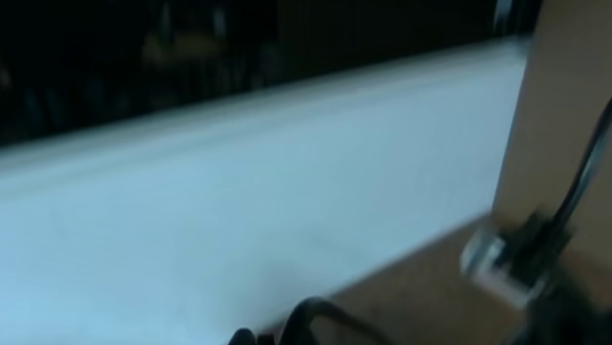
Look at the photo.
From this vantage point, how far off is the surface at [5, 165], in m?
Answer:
approx. 0.424m
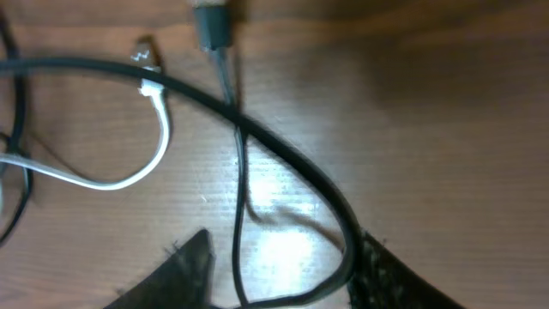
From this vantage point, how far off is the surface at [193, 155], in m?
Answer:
approx. 0.167m
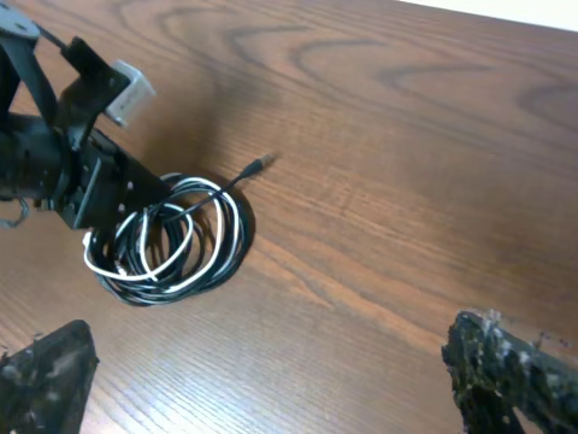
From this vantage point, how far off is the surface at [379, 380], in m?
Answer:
approx. 0.323m
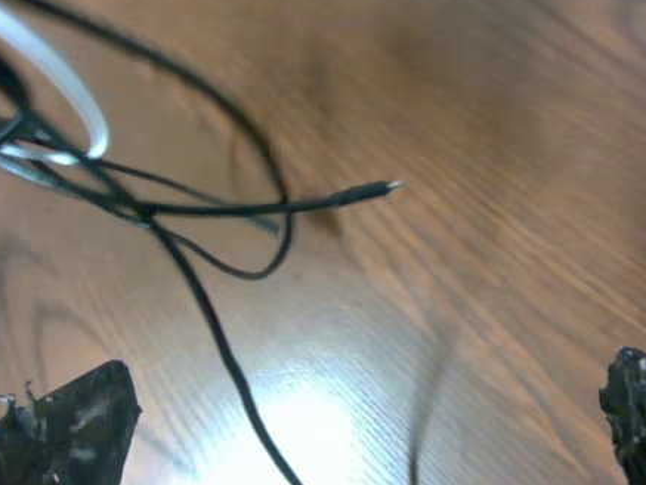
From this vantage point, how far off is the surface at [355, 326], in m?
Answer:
approx. 0.319m
